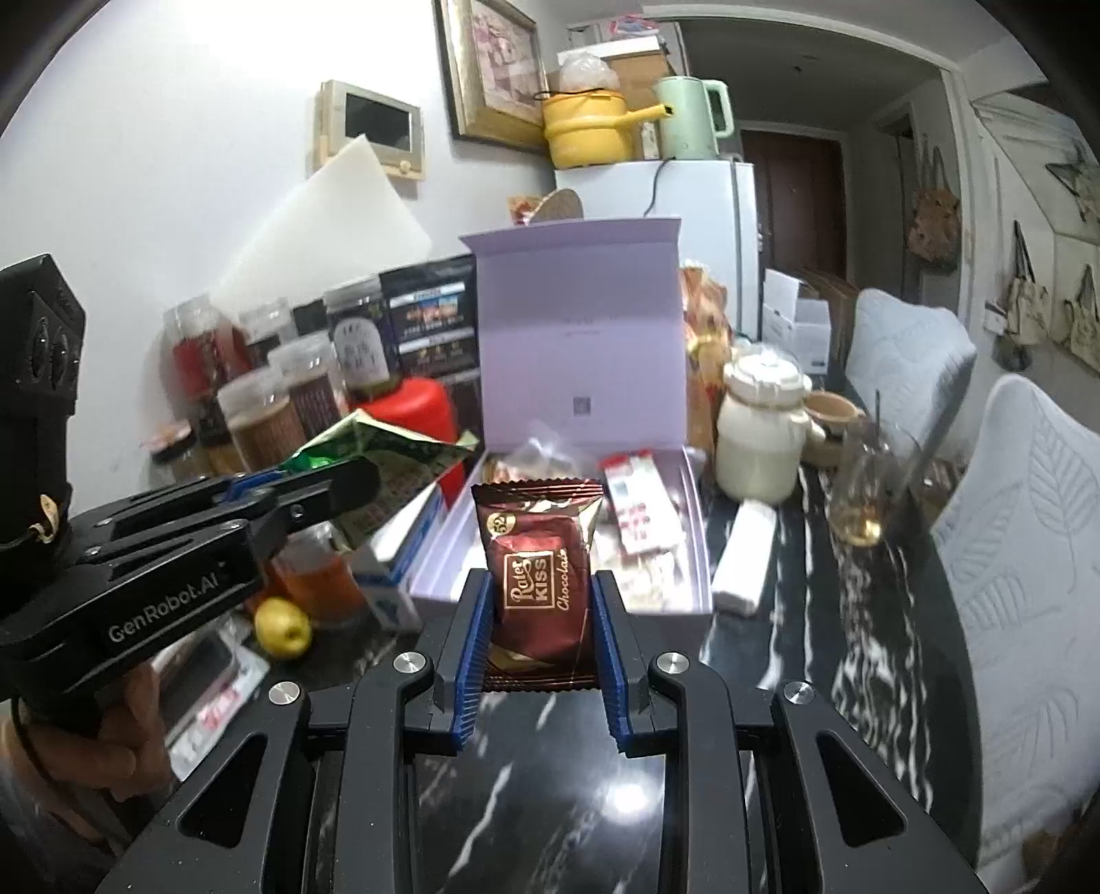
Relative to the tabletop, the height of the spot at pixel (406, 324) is 8.0 in.
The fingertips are 7.3 in off the tabletop.
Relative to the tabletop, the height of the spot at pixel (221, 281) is 12.6 in.
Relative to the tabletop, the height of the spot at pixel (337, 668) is 0.0 in.
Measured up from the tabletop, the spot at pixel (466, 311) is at 7.9 in.
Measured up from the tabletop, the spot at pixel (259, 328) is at 9.9 in.
